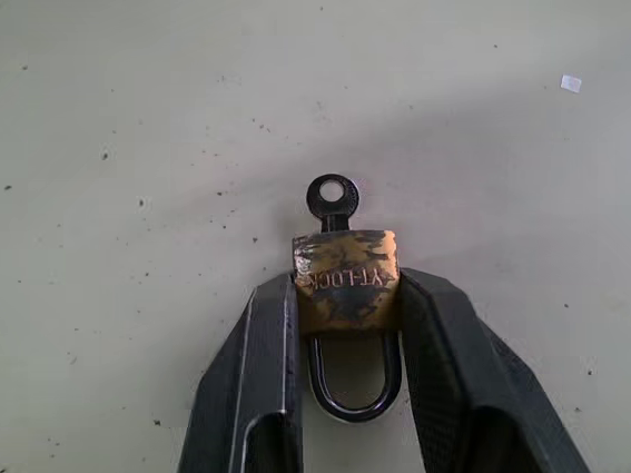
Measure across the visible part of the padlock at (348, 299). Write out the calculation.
True size ≈ 5.9 cm
Edges: (340, 176), (356, 420)
Size in pixels = √((356 − 340)² + (420 − 176)²) = 245 px
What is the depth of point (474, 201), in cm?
11.5
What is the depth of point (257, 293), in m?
0.086
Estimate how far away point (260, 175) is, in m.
0.120
